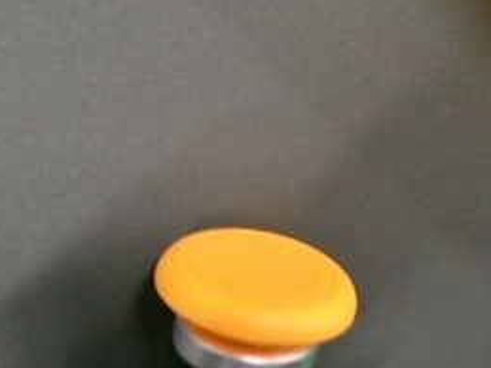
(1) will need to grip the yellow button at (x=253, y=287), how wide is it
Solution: My estimate is 38 mm.
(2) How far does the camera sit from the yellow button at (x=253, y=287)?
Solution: It's about 137 mm away.
